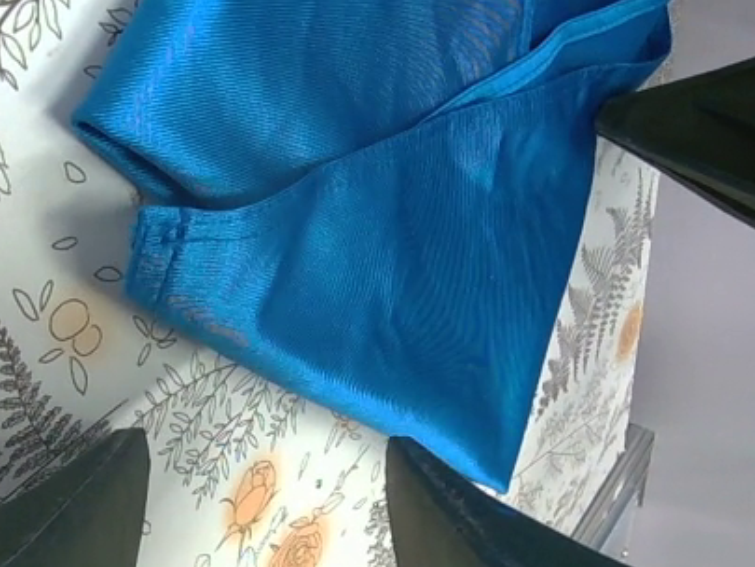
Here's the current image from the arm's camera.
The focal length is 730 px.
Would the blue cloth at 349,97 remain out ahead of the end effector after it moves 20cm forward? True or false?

false

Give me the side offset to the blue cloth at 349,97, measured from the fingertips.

right by 2cm

